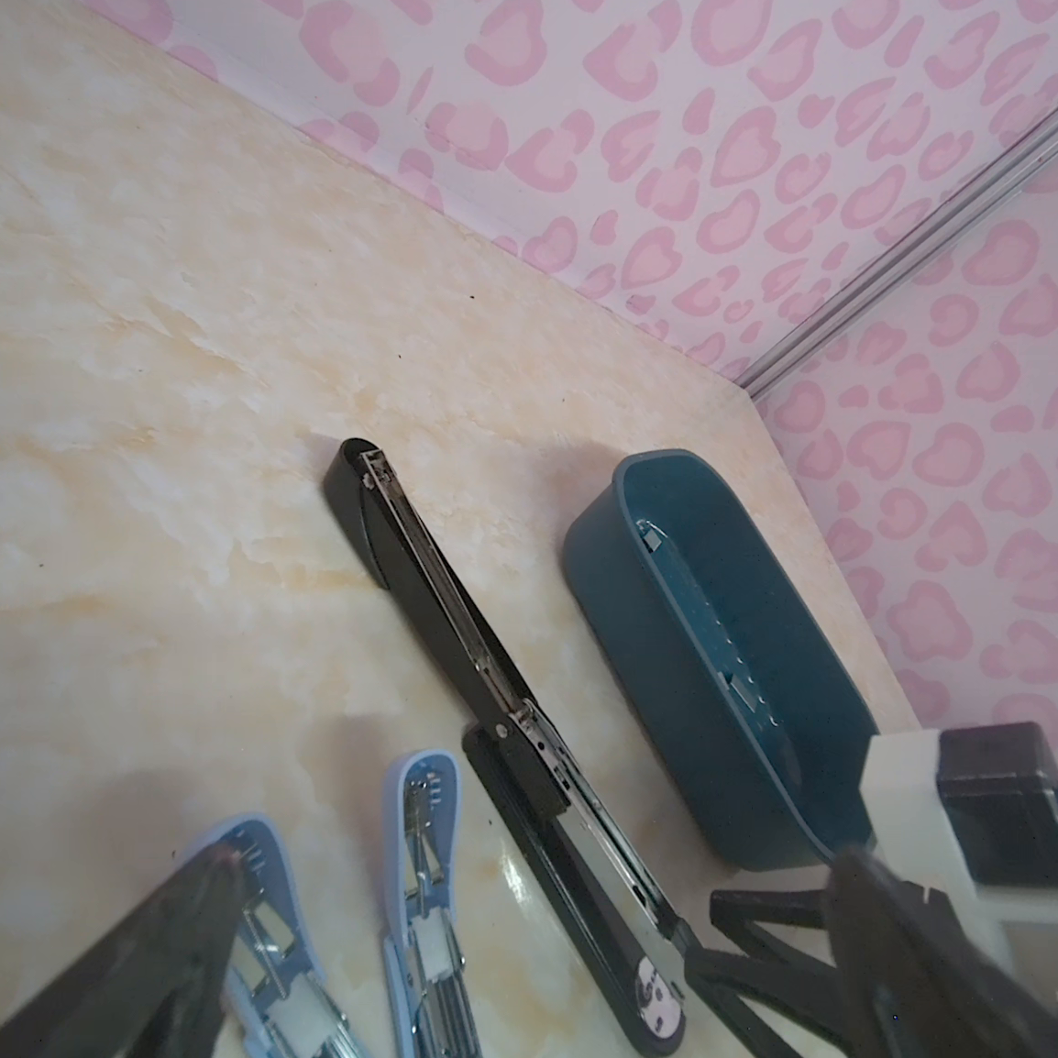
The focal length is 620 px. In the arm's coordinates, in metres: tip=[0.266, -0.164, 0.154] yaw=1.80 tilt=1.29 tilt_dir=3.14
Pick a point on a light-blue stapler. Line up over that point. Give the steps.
Light-blue stapler: pixel (270, 931)
Going straight down, the gripper lands at: (198, 1004)
Gap right in the image: about 0.009 m
Gap up in the image: about 0.015 m
Image right, in the arm's axes = (cos(yaw), sin(yaw)) = (cos(1.80), sin(1.80)) = (-0.227, 0.974)
Image up, in the arm's axes = (-sin(yaw), cos(yaw)) = (-0.974, -0.227)
Move = gap right * image right + gap up * image up = 0.009 * (-0.227, 0.974) + 0.015 * (-0.974, -0.227) = (-0.017, 0.005) m
New position = tip + move = (0.266, -0.164) + (-0.017, 0.005) = (0.249, -0.159) m
Distance to move = sqrt((-0.017)^2 + 0.005^2) = 0.018 m
Lined up already (within 0.02 m)? 0.018 < 0.02, so yes
